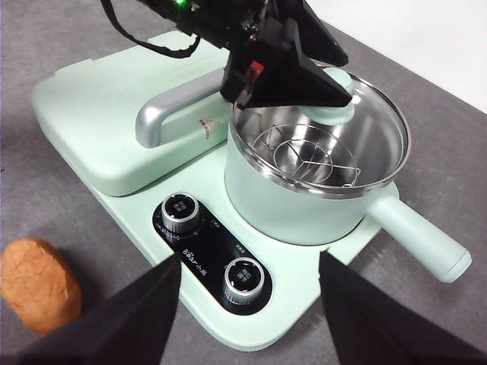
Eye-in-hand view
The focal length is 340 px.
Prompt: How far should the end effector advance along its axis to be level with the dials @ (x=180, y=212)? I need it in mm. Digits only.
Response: 173

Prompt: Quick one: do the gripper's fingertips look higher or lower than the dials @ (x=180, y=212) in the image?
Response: lower

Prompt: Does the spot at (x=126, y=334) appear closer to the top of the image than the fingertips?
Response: no

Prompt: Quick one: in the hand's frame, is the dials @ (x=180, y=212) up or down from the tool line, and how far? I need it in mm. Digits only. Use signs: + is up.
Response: -65

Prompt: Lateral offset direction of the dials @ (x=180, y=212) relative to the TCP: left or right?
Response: left

